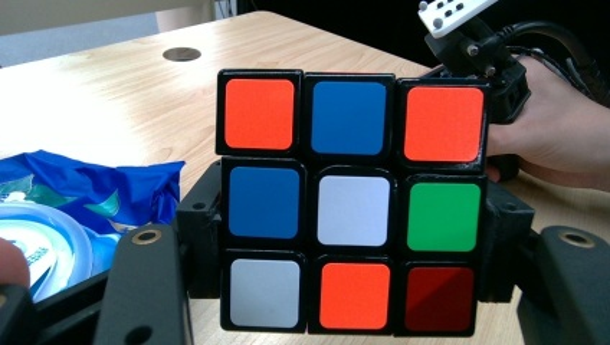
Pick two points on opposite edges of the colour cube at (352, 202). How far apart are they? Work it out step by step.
Physical size ≈ 6.0 cm
Edges: (221, 199), (482, 206)
Apparent size = sqrt((482 - 221)^2 + (206 - 199)^2) = 261 px
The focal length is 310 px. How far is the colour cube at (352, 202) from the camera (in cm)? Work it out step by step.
Depth = focal length * physical size / apparent size = 310 * 6.0 / 261 = 7.1 cm
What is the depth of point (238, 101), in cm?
7.2
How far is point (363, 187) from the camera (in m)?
0.071
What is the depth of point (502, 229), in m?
0.071
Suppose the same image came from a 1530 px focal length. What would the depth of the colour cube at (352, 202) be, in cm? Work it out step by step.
Depth = focal length * physical size / apparent size = 1530 * 6.0 / 261 = 35.2 cm
